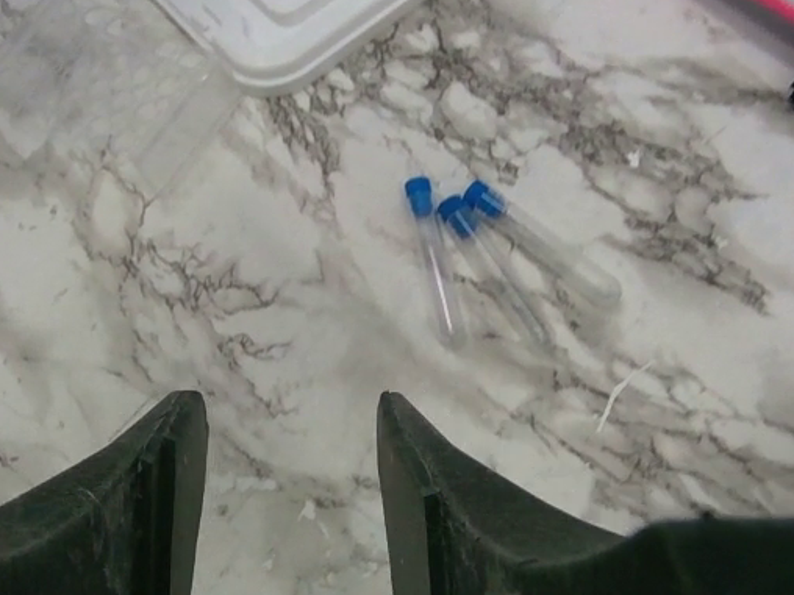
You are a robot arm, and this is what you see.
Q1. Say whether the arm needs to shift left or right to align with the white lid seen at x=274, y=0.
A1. left

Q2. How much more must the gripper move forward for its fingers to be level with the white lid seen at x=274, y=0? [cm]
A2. Estimated 30.5 centimeters.

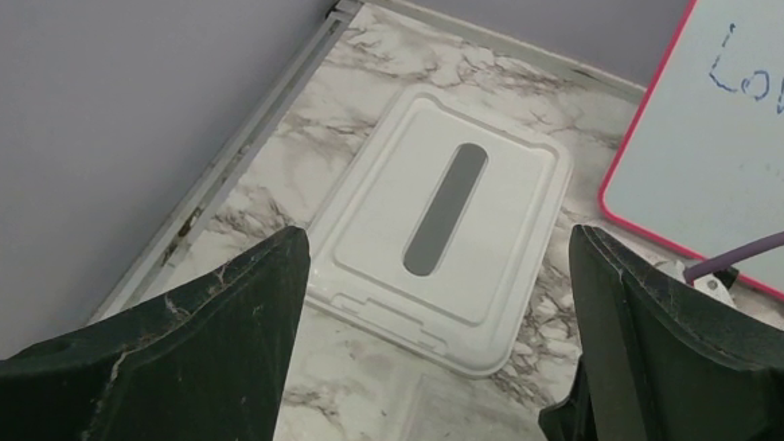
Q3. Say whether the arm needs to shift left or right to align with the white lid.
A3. left

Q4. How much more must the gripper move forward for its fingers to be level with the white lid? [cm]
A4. Estimated 24.0 centimeters.

